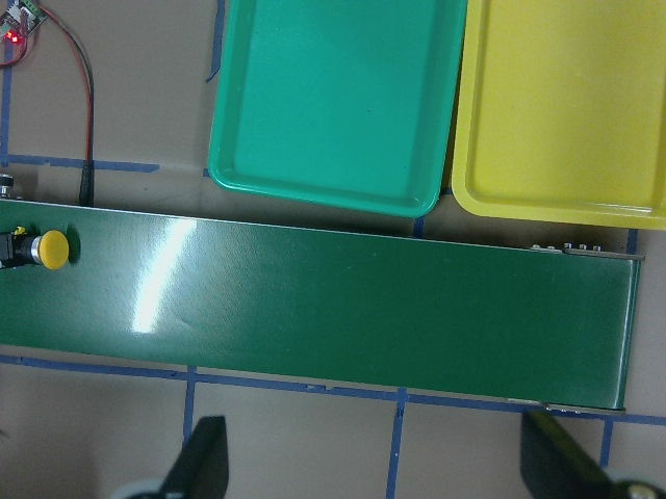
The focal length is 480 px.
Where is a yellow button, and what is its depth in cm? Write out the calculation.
Location: (54, 246)
Edges: (53, 230), (53, 269)
Size in pixels = 269 - 230 = 39 px
Physical size: about 3.9 cm
Depth = focal length * physical size / size in pixels = 480 * 3.9 / 39 = 48.0 cm
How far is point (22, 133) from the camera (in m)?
0.56
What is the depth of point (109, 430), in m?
0.57
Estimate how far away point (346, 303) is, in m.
0.48
